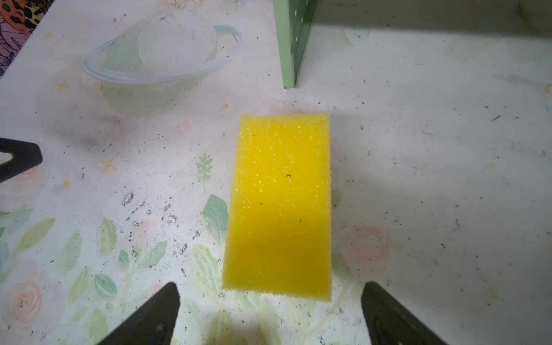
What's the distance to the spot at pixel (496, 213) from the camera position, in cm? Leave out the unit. 18.3
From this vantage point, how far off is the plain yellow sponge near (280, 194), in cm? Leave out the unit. 12.8
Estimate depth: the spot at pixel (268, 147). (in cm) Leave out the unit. 13.9
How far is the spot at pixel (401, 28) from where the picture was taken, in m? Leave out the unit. 0.250
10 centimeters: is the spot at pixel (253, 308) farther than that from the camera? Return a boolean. true
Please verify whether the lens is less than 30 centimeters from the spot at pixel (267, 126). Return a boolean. true
